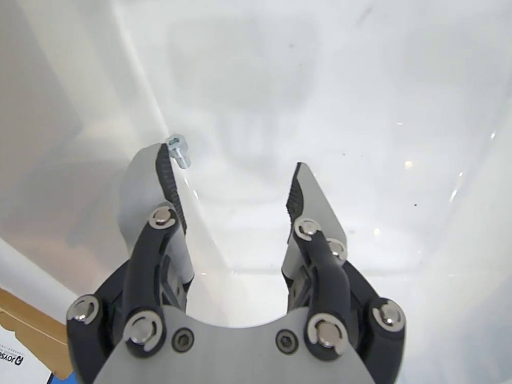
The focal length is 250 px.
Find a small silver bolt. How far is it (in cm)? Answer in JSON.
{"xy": [177, 144], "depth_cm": 14.8}
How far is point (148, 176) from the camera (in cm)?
10.6
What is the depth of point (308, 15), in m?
0.098
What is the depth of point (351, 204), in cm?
16.3
